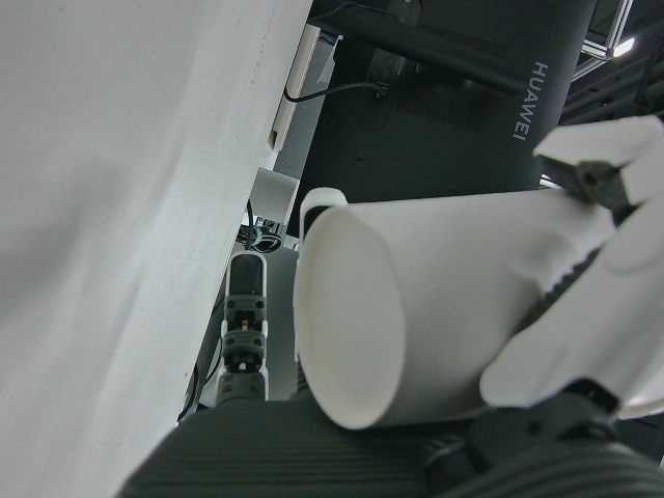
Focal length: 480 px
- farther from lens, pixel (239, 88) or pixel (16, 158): pixel (239, 88)
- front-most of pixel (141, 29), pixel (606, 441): pixel (606, 441)
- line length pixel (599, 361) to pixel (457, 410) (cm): 2.9
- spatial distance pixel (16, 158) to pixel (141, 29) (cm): 6.8
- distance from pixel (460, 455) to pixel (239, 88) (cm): 27.2
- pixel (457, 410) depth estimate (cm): 10.2
